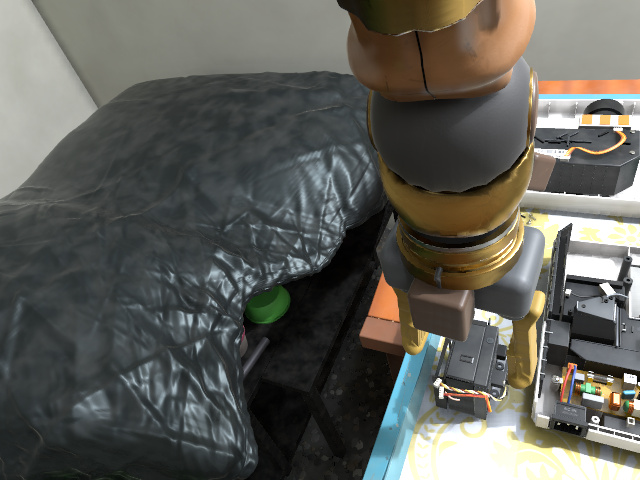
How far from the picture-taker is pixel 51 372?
622mm

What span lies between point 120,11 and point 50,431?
4.253 ft

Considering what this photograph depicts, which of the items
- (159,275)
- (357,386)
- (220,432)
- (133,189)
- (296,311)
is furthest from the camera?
(357,386)

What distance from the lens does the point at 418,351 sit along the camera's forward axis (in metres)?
0.378

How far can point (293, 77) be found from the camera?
3.809 ft

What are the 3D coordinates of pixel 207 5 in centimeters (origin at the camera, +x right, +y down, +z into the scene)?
(-30.8, -64.3, 131.0)

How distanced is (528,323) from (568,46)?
0.962 m

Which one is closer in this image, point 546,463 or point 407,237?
point 407,237

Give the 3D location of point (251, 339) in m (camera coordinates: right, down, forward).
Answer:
(-0.149, 0.217, 1.042)

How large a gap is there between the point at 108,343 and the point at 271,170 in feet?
1.453

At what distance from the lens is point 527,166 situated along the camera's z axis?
0.701 feet

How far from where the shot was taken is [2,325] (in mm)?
667

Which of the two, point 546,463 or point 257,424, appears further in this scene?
point 257,424

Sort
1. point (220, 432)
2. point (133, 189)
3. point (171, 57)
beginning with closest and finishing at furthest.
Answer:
point (220, 432) → point (133, 189) → point (171, 57)

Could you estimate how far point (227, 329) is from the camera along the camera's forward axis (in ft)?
2.354

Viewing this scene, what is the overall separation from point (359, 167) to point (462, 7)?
2.713 feet

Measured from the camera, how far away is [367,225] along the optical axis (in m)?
1.210

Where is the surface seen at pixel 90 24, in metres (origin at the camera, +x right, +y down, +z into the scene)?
(-0.736, -0.691, 1.533)

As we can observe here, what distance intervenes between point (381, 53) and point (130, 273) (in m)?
0.674

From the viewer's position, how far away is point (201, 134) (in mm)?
1030

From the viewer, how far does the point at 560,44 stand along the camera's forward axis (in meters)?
1.030

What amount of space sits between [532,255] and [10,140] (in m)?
1.751

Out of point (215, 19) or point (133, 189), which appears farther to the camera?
point (215, 19)
